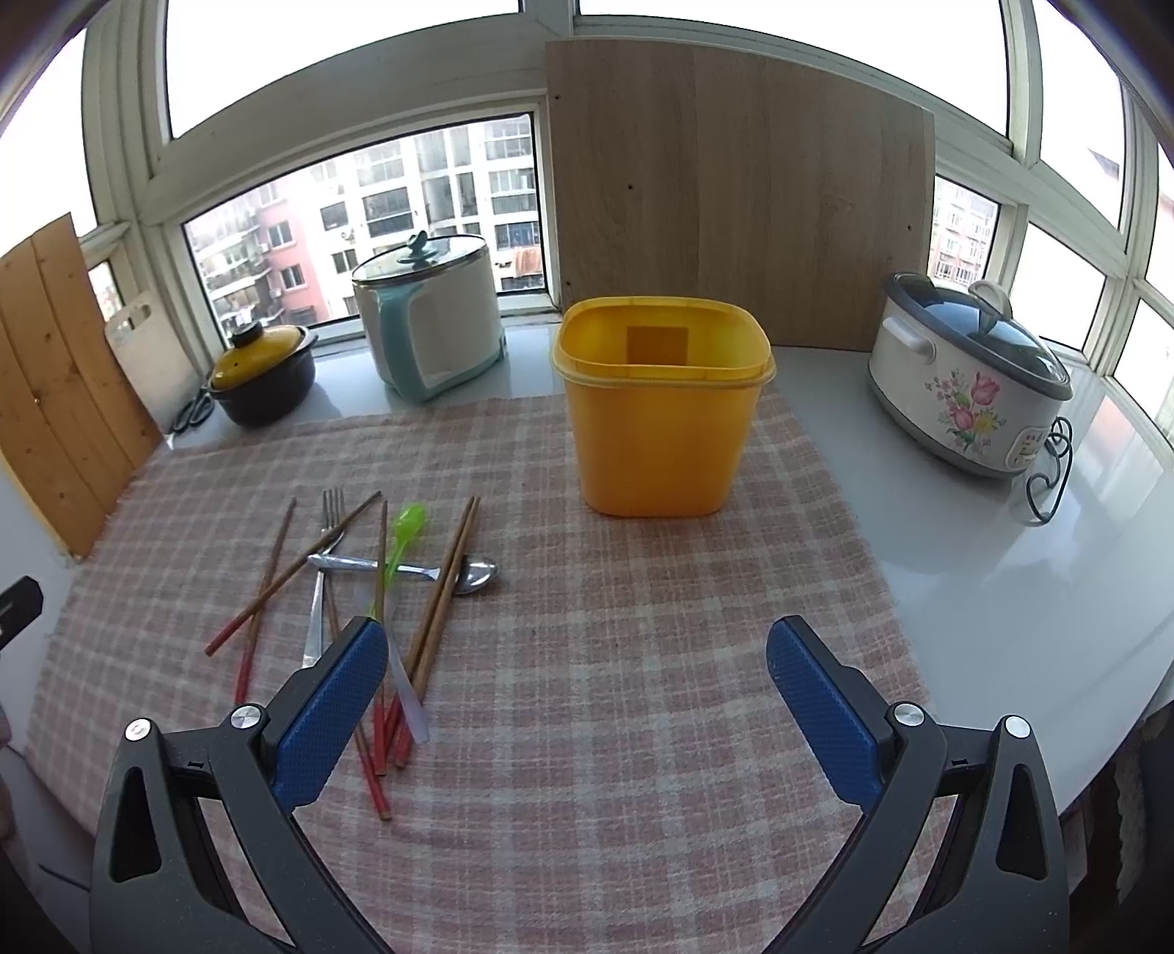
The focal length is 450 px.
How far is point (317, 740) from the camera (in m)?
0.07
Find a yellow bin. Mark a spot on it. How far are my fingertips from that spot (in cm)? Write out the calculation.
Where the fingertips would meet: at (582, 612), depth ≈ 12.9 cm
Yellow bin: at (661, 426), depth ≈ 27.9 cm
Forward = object depth − fingertip depth = 27.9 − 12.9 = 15.0 cm
Right of the fingertips ≈ 5.1 cm
Down from the fingertips ≈ -7.5 cm
Total distance = √(forward² + right² + down²) = √(15.0² + 5.1² + (-7.5)²) = 17.5 cm
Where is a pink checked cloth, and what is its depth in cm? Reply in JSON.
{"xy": [624, 698], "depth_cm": 25.5}
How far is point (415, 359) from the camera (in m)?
0.42
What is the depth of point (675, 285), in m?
0.52
